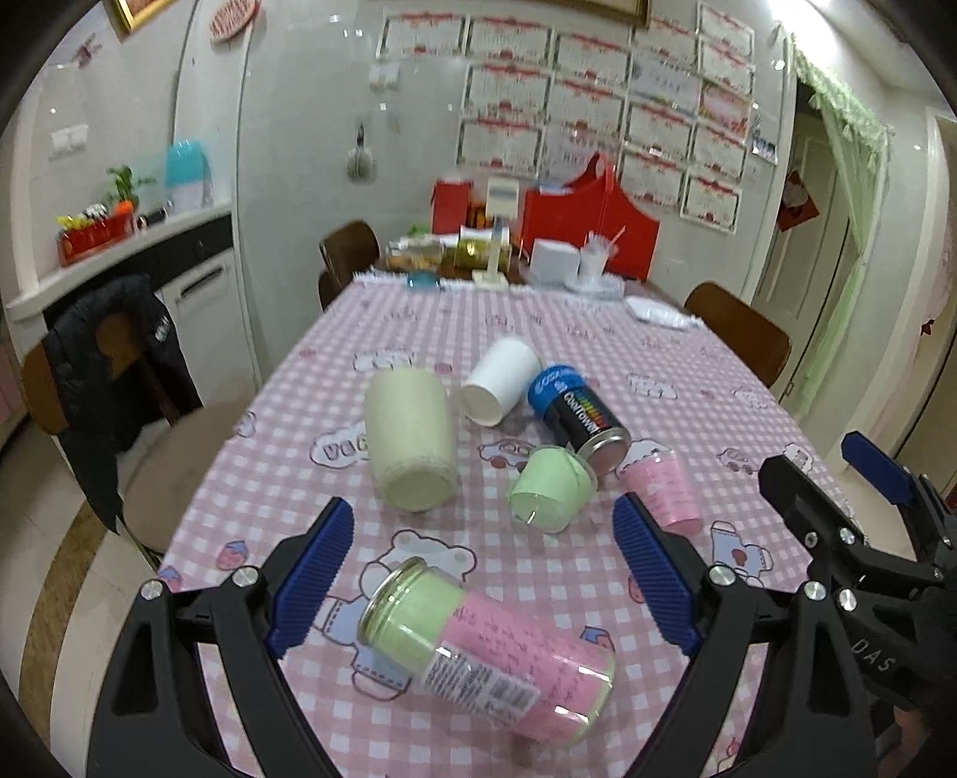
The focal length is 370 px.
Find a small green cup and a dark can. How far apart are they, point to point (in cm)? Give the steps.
Small green cup: pixel (556, 482), depth ≈ 26.7 cm
Dark can: pixel (579, 422), depth ≈ 32.1 cm
Gap across the image ≈ 5.2 cm
Depth gap = 32.1 - 26.7 = 5.4 cm
Distance = sqrt(gap across the image^2 + depth gap^2) = sqrt(5.2^2 + 5.4^2) = 7.5 cm
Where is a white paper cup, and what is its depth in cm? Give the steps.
Position in the image: (509, 365)
Edges: (472, 419), (526, 343)
Span in pixels = sqrt((526 - 472)^2 + (419 - 343)^2) = 93 px
Actual span ≈ 10.4 cm
Distance from the camera = focal length * actual span / span in pixels = 370 * 10.4 / 93 = 41.4 cm
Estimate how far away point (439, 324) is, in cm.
58.2
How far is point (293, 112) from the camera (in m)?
0.851
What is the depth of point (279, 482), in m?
0.289
